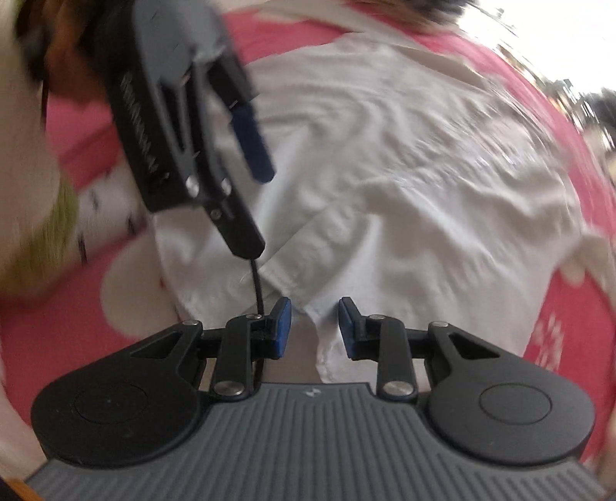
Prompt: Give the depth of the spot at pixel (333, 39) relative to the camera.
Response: 42.1 cm.

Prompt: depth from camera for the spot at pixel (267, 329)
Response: 10.1 cm.

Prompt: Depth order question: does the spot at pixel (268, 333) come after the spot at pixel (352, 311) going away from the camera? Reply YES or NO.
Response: NO.

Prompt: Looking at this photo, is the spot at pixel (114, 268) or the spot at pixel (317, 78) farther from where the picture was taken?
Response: The spot at pixel (317, 78).

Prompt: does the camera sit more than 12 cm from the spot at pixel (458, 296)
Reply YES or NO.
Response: YES.

